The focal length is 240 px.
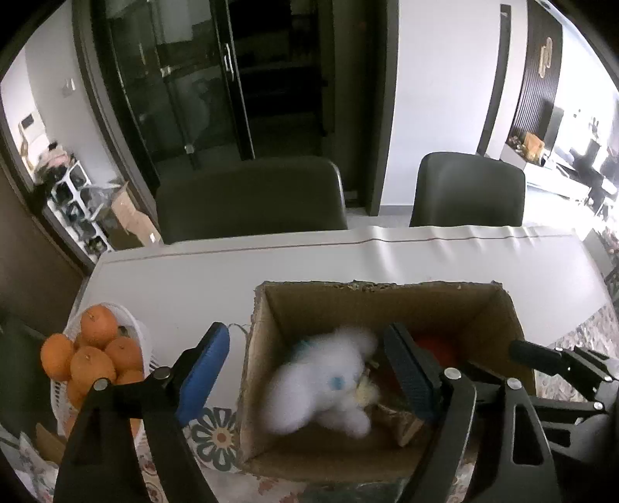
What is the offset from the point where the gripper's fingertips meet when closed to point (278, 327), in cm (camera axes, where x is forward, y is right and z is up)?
(11.7, -3.0, -3.4)

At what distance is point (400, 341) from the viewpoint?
0.096 metres

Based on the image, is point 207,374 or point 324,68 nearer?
point 207,374

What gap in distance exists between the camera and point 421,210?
44.8 cm

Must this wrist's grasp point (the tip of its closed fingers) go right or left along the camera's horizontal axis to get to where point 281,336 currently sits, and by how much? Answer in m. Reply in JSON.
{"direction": "left", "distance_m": 0.028}

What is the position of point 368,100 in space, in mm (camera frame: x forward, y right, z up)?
(1084, 351, 921)

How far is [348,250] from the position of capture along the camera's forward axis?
40.3 cm

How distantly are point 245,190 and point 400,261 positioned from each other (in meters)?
0.295

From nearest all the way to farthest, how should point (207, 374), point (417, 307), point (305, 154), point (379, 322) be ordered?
point (207, 374) → point (417, 307) → point (379, 322) → point (305, 154)

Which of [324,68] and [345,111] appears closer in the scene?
[324,68]

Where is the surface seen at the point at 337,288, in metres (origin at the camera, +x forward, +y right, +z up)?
(0.185, 0.024, -0.019)

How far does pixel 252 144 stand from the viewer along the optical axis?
1206mm

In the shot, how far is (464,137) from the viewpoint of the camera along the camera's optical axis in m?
1.018

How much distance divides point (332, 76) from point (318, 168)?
3.410 ft

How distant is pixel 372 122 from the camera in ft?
3.665

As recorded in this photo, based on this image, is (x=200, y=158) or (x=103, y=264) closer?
(x=103, y=264)

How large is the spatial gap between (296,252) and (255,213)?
105mm

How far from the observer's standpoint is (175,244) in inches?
17.33

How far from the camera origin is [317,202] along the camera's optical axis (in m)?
0.409

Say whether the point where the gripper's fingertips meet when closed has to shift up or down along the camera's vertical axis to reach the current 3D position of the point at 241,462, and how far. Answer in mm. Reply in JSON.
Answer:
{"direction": "down", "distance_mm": 92}

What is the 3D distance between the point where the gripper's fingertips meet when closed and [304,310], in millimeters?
85

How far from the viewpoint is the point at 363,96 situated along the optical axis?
1069 millimetres

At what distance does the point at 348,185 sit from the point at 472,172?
1.238m

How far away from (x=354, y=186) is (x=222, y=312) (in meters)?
1.482

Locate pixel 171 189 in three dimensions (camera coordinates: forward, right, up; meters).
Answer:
(0.389, -0.260, 0.143)

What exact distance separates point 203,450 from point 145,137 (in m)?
1.537

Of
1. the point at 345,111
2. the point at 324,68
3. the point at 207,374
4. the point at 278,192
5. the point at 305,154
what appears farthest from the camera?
the point at 305,154
